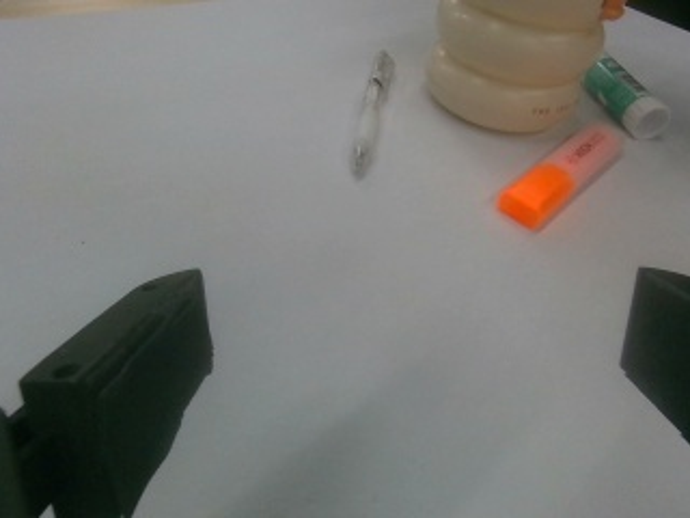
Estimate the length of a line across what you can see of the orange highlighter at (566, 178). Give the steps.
Actual size ≈ 2.4 cm
Edge pixels: (547, 157), (577, 191)
Size in the image = √((577 - 547)² + (191 - 157)²) = 45 px
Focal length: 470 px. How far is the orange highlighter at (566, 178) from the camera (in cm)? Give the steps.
Depth = focal length · actual size / size in the image = 470 · 2.4 / 45 = 25.1 cm
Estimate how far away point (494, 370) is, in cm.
17.2
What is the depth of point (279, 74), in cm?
30.9
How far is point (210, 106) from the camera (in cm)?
27.1
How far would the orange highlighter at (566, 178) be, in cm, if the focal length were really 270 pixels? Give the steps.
Depth = focal length · actual size / size in the image = 270 · 2.4 / 45 = 14.4 cm
